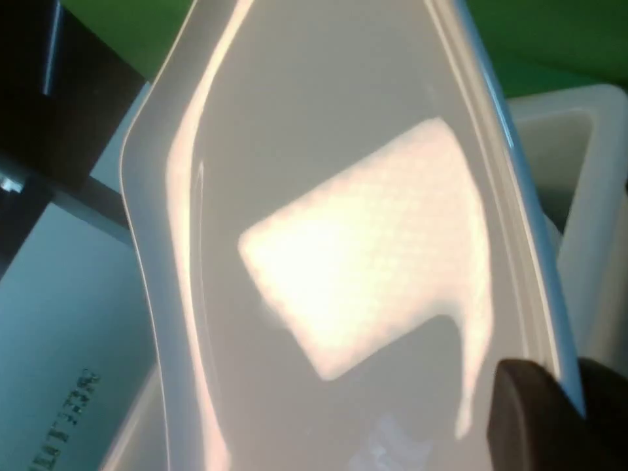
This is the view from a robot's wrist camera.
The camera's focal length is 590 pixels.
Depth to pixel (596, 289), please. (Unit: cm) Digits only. 31.1
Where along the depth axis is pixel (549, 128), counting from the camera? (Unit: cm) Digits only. 37.8
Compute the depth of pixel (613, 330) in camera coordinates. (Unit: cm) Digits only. 37.4
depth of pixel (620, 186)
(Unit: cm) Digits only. 32.7
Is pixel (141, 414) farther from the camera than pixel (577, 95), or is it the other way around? pixel (141, 414)
